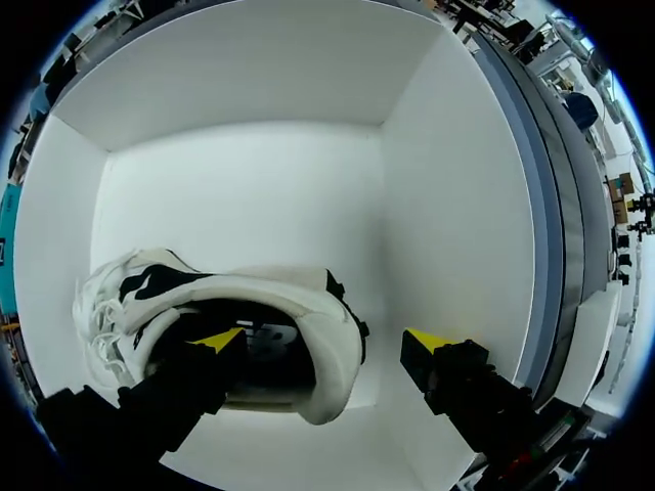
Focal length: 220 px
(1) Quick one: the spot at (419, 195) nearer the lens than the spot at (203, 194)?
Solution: yes
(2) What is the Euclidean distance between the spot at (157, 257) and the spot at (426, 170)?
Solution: 24.6 cm
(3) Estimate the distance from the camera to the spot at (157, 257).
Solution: 16.6 cm
